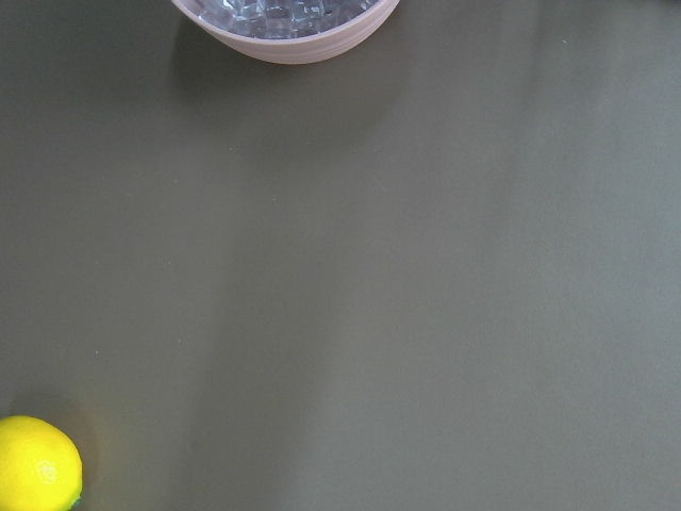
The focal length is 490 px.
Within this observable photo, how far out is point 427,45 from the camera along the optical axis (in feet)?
1.345

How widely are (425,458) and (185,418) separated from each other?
0.192m

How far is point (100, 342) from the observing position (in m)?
0.408

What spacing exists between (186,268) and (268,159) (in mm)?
114

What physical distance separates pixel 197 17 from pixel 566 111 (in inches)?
11.35

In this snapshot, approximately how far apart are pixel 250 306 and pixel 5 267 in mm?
218

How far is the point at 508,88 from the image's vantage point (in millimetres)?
400

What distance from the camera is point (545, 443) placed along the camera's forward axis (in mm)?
369

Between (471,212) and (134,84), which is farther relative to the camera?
(134,84)

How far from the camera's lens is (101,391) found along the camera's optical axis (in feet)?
1.325

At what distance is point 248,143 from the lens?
415 millimetres

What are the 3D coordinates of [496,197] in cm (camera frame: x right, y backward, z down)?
(12.3, -39.2, -4.5)

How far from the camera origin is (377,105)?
0.408 m

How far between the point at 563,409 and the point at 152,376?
32.3 centimetres

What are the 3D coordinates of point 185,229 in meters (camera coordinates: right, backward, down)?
(-0.131, -0.412, -0.020)

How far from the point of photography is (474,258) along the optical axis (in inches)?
15.29

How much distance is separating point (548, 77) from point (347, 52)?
0.544 feet

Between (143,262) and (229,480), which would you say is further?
(143,262)

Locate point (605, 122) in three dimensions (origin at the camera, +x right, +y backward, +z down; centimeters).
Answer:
(21.0, -39.0, -10.4)

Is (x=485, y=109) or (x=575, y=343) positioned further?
(x=485, y=109)

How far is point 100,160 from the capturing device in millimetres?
425
